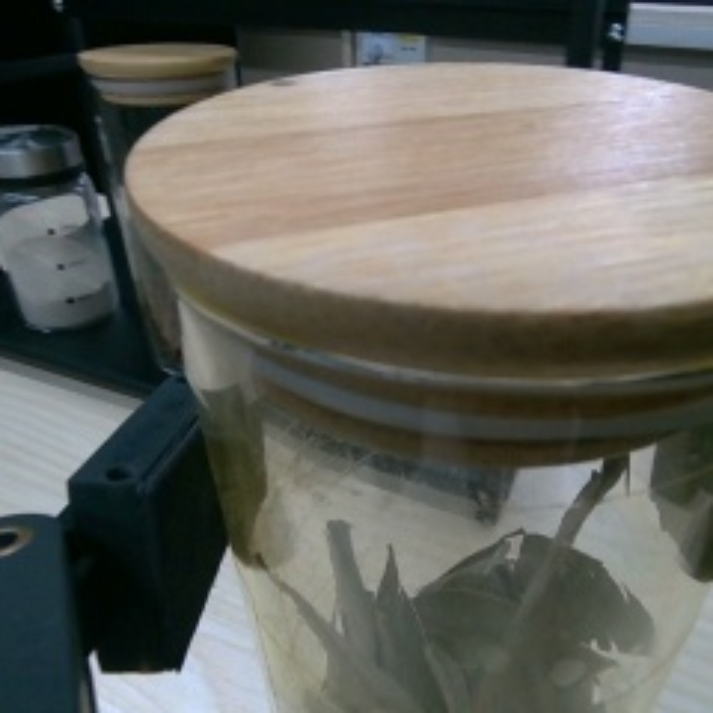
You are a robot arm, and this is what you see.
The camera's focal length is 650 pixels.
Q: Would moving the round wooden lid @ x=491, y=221 rightward in the camera view bring it horizontally closer to the jar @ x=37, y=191?
A: no
Q: Would a gripper starting at the left edge of the image have less or more risk of hitting the jar than one at the right edge?
A: more
